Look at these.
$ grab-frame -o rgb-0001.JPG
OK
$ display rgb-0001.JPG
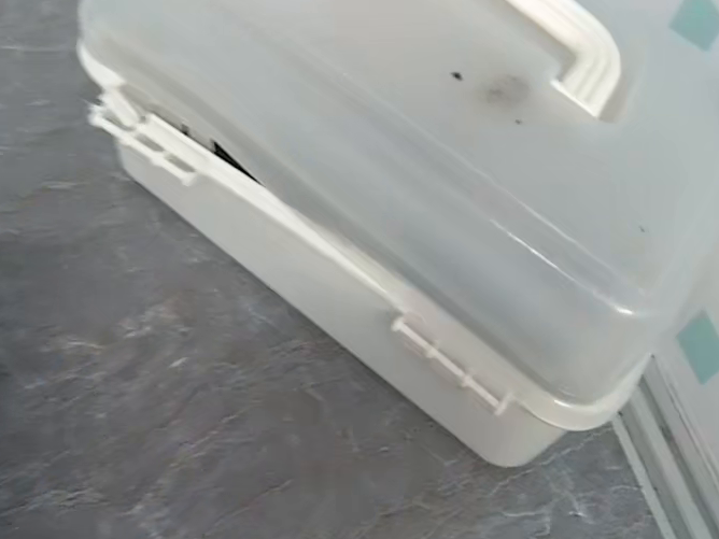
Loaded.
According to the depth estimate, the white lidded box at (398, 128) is 25.0 cm from the camera.
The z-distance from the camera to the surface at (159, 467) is 30.0 cm.
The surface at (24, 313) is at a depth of 32.8 cm.
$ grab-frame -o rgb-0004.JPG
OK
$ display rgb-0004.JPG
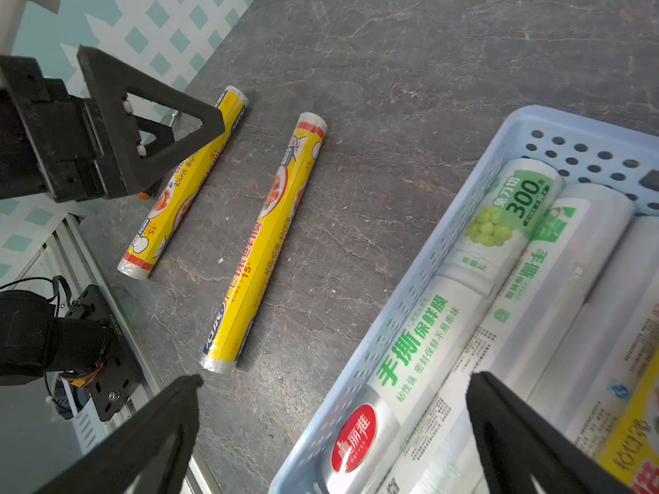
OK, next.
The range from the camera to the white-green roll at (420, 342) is 22.2 cm.
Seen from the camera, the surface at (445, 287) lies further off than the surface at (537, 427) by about 16.1 cm.
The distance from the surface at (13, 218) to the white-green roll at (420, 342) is 71.7 cm.
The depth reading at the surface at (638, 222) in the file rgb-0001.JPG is 24.8 cm.
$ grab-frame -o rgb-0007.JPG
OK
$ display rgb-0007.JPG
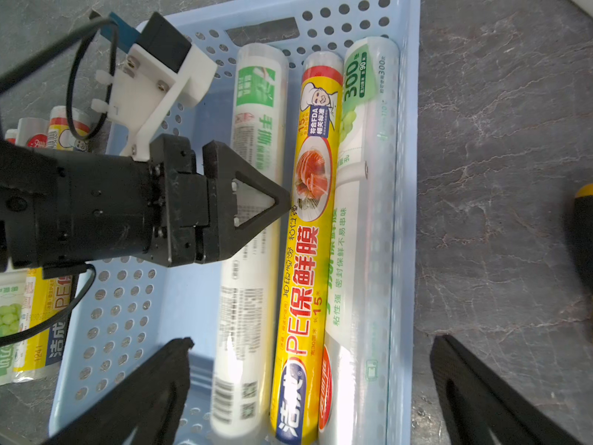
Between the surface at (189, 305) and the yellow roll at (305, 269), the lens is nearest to the yellow roll at (305, 269).
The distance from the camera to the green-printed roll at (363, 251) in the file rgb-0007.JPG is 18.2 cm.
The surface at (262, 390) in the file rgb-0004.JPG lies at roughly 30.8 cm from the camera.
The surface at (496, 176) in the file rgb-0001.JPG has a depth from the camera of 24.4 cm.
